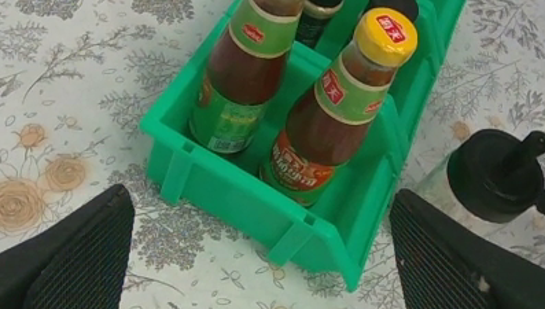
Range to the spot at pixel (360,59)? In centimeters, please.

32.1

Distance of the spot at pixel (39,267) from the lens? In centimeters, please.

9.3

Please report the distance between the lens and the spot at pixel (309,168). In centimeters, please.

39.6

